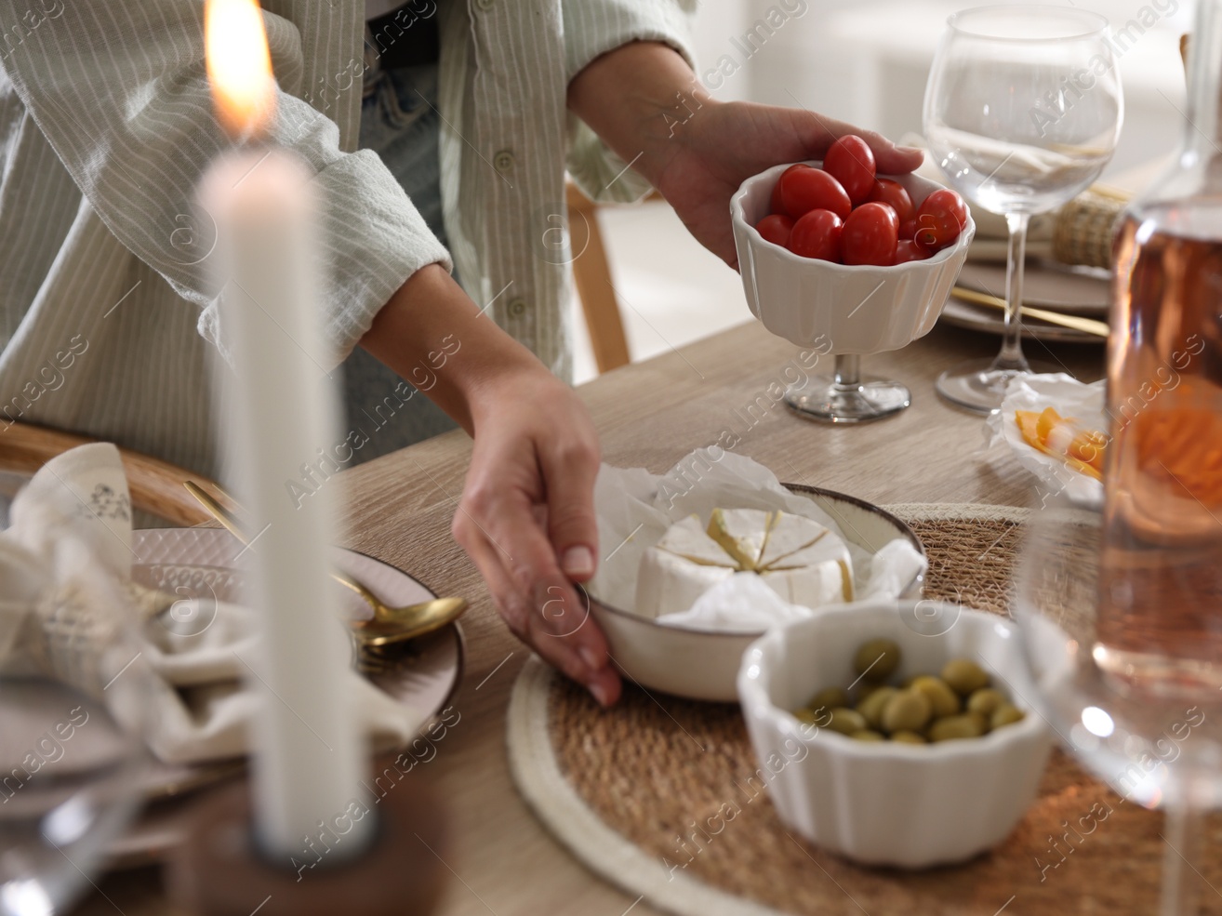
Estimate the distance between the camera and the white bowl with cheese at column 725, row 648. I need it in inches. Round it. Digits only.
35
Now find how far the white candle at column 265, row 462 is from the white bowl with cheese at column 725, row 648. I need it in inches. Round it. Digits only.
13
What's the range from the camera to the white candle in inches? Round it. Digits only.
24
